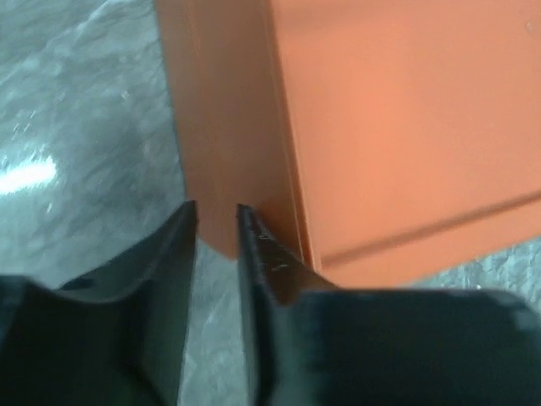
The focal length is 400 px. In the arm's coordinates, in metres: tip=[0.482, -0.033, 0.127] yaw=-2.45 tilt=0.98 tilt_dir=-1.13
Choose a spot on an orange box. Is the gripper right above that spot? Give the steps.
Orange box: pixel (362, 67)
Where the gripper would land: (166, 202)
Gap right in the picture ~ 0.033 m
Gap up in the picture ~ 0.046 m
Picture right, in the arm's axes = (cos(yaw), sin(yaw)) = (cos(-2.45), sin(-2.45)) = (-0.770, -0.638)
Picture up, in the arm's axes = (-sin(yaw), cos(yaw)) = (0.638, -0.770)
Move = gap right * picture right + gap up * picture up = 0.033 * (-0.770, -0.638) + 0.046 * (0.638, -0.770) = (0.004, -0.056) m
Target = tip + move = (0.482, -0.033) + (0.004, -0.056) = (0.486, -0.089) m
Length of the move = sqrt(0.004**2 + (-0.056)**2) = 0.056 m
Lined up (within 0.02 m)? 0.056 >= 0.02, so no
